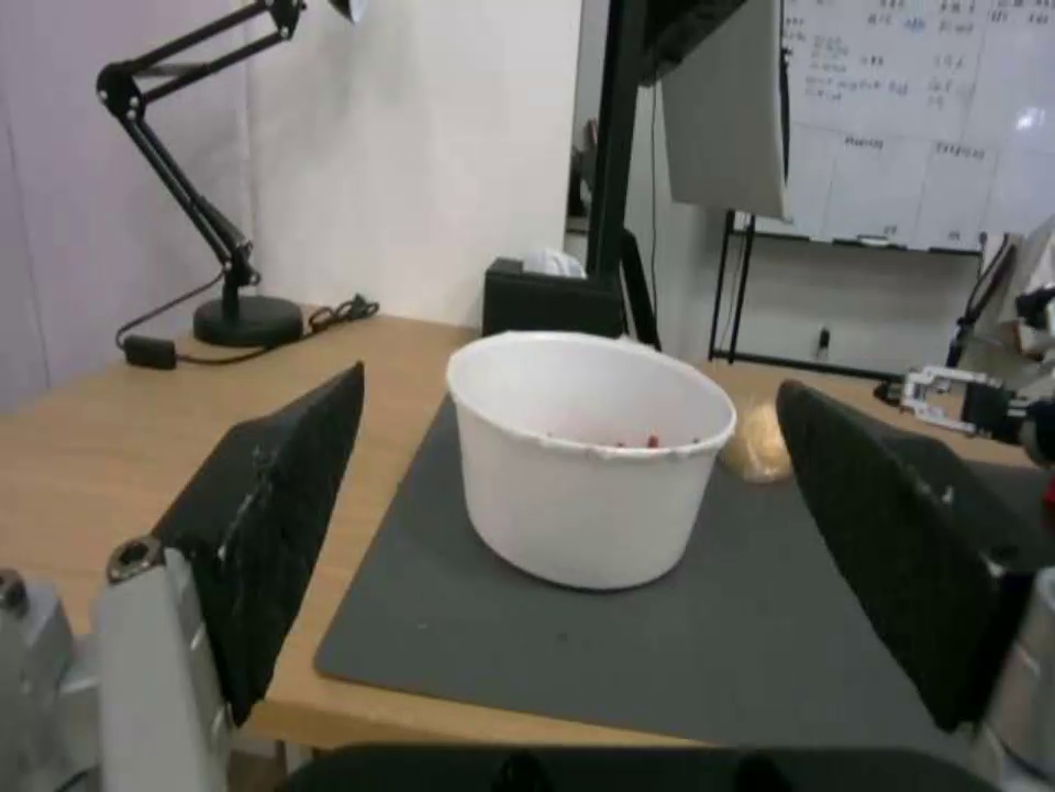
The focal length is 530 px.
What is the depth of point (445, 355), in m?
0.781
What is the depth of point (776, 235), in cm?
282.0
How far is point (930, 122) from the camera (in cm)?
263.6
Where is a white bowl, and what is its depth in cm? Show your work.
Pixel: (588, 513)
Endpoints: (456, 405), (699, 505)
Apparent size = √((699 − 456)² + (505 − 405)²) = 263 px
True size ≈ 17.9 cm
Distance = focal length × true size / apparent size = 530 × 17.9 / 263 = 36.1 cm
